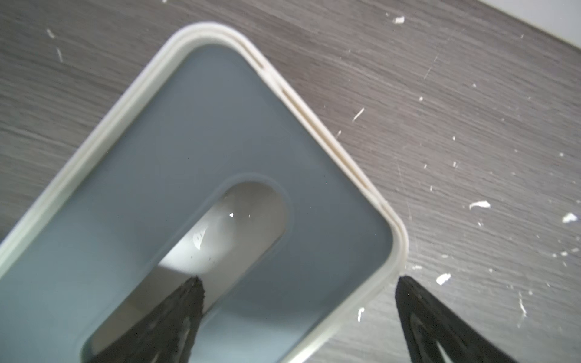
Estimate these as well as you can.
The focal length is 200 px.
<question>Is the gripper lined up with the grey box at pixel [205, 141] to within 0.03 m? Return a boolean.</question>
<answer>False</answer>
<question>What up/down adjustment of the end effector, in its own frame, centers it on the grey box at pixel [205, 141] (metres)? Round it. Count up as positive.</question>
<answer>0.07</answer>
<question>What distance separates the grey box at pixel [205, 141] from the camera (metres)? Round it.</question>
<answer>0.07</answer>
